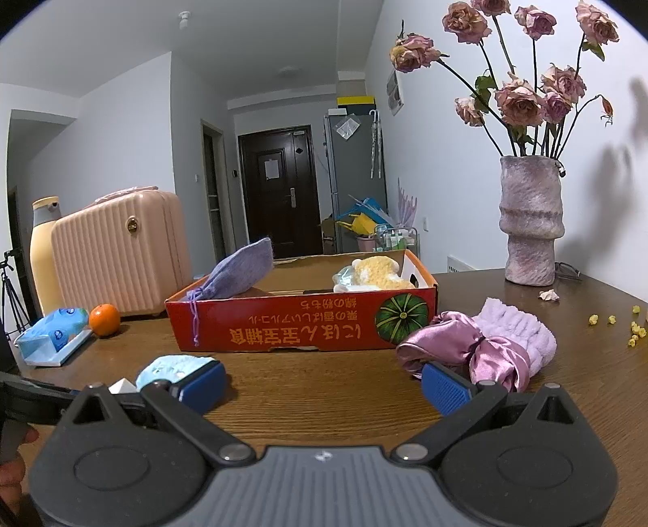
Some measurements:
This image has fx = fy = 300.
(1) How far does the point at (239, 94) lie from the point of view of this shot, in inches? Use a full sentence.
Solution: The point at (239, 94) lies at roughly 146.7 inches from the camera.
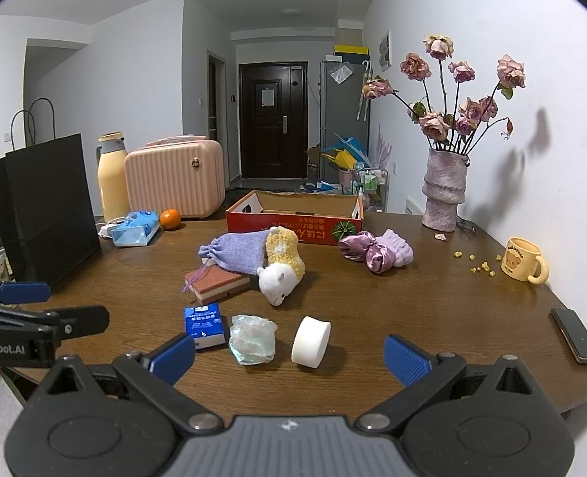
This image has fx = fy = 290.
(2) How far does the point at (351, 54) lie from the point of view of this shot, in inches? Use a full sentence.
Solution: The point at (351, 54) lies at roughly 112.7 inches from the camera.
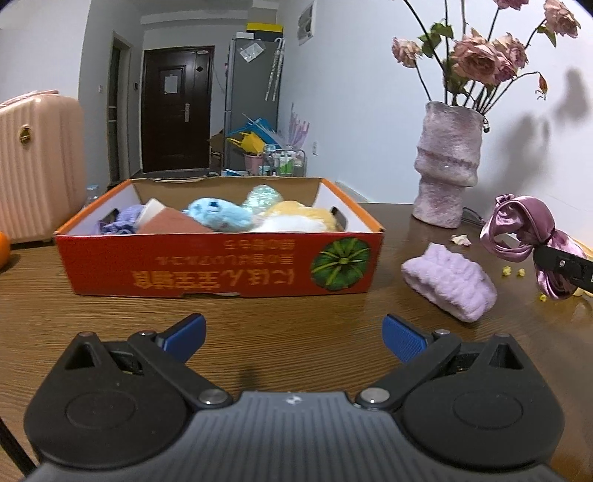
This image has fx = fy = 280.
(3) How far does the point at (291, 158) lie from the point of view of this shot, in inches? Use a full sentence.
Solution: The point at (291, 158) lies at roughly 72.9 inches from the camera.
